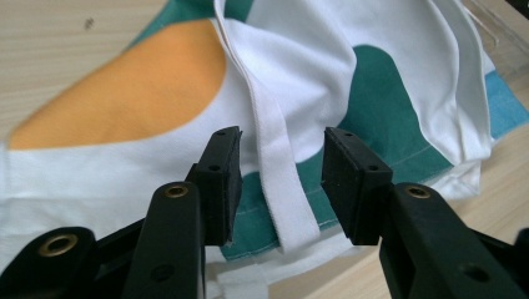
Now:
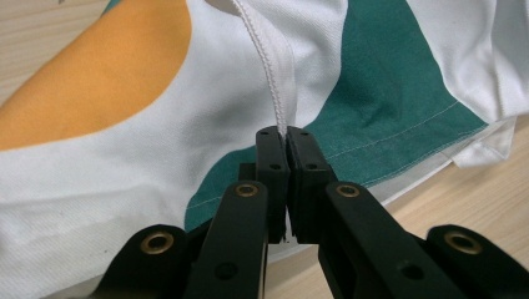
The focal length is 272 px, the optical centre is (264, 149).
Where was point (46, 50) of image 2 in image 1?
[69, 68]
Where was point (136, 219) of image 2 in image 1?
hidden
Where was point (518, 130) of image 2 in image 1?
[484, 171]
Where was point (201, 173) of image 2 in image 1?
hidden
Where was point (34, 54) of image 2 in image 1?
[57, 70]
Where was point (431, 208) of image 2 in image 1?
hidden
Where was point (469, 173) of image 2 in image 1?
hidden
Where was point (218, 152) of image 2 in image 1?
hidden
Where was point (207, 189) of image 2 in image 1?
hidden
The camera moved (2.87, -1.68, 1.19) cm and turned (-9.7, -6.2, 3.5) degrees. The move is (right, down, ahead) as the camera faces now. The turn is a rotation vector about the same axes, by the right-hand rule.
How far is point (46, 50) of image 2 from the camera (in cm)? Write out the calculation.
Same point in image 1: (69, 68)
Lens distortion: small
With the camera's turn undone = (69, 68) rotated by (9.7, 6.2, -3.5) degrees = (95, 34)
Parallax in x = 95 - 46 = 49 px
Pixels from centre = 95 - 264 = -169 px
Depth = (focal length × move right - pixels from centre × move ahead) / parallax = (272 × 2.87 - (-169) × 1.19) / 49 = (780.64 - (-201.11)) / 49 = 981.75 / 49 = 20.0 cm
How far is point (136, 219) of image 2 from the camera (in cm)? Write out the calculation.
Same point in image 1: hidden, so can't triangulate
Estimated depth ≈ 14.8 cm
